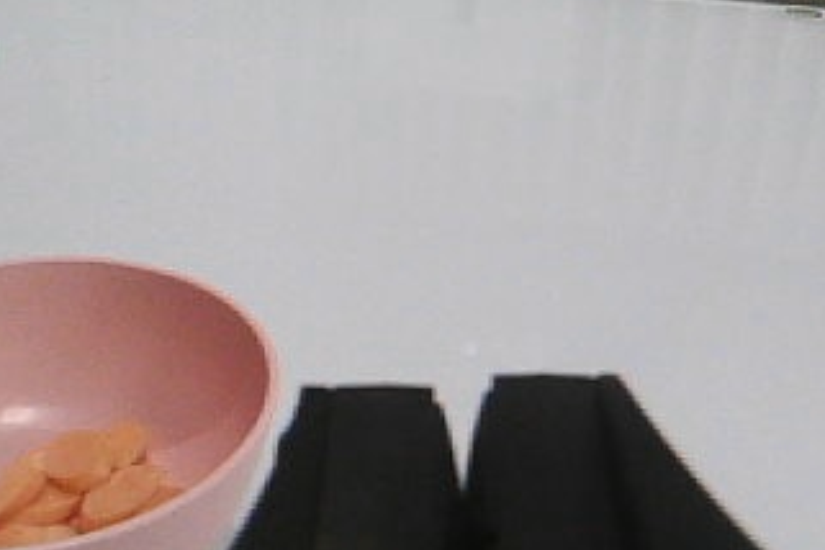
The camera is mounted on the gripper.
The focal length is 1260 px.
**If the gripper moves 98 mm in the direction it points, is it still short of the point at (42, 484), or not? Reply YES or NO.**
YES.

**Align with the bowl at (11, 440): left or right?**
Left.

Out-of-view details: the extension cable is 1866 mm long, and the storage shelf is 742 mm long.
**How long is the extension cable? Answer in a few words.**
1866 mm

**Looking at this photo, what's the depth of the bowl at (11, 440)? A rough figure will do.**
~378 mm.

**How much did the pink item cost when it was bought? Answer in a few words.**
Can't tell from the photo

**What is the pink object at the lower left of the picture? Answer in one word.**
Bowl

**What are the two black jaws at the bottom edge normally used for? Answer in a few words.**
Gripping and picking up objects

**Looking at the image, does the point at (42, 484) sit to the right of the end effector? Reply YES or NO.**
NO.

